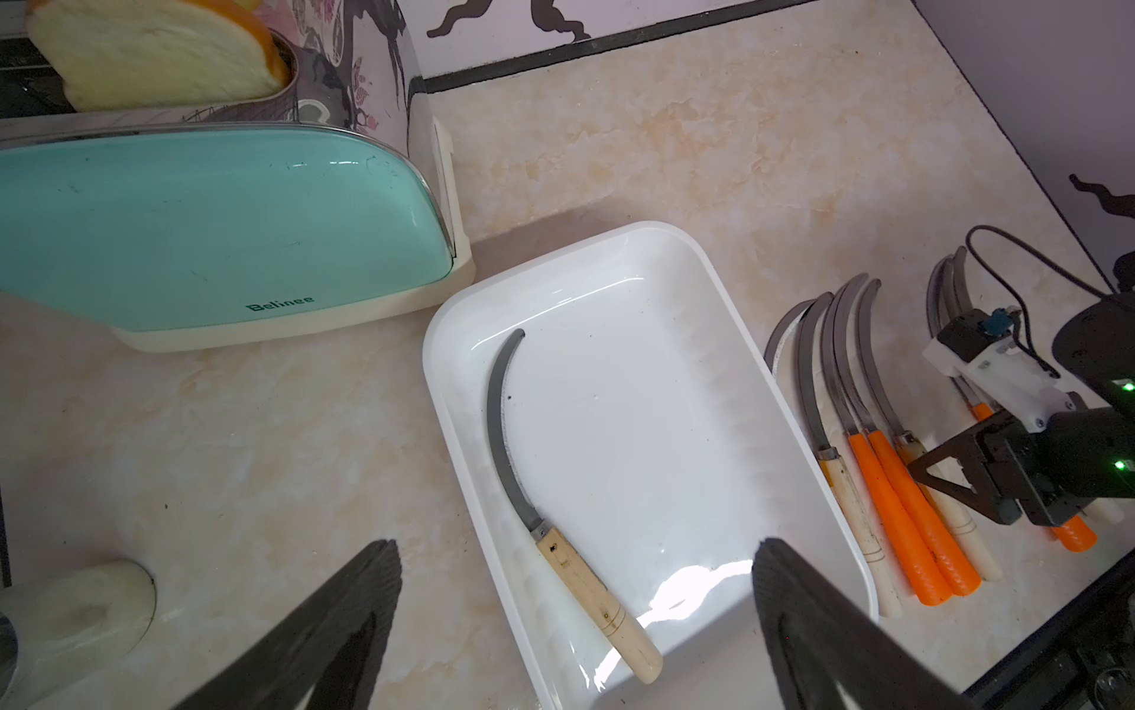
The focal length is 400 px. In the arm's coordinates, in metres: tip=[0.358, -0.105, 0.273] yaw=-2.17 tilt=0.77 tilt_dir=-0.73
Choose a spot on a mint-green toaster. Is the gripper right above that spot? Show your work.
Mint-green toaster: pixel (203, 228)
Where the gripper would land: (536, 495)
Offset right in the image ≈ -0.180 m
Offset up in the image ≈ 0.133 m
Image right, in the arm's axes = (cos(yaw), sin(yaw)) = (cos(-2.17), sin(-2.17)) = (-0.564, -0.826)
Image up, in the arm's axes = (-sin(yaw), cos(yaw)) = (0.826, -0.564)
Move = offset right × image right + offset up × image up = -0.180 × (-0.564, -0.826) + 0.133 × (0.826, -0.564) = (0.211, 0.074) m
New position = tip + move = (0.358, -0.105) + (0.211, 0.074) = (0.569, -0.031) m
Length of the move = √(0.211² + 0.074²) = 0.224 m
Lined up (within 0.02 m)? 0.224 ≥ 0.02, so no
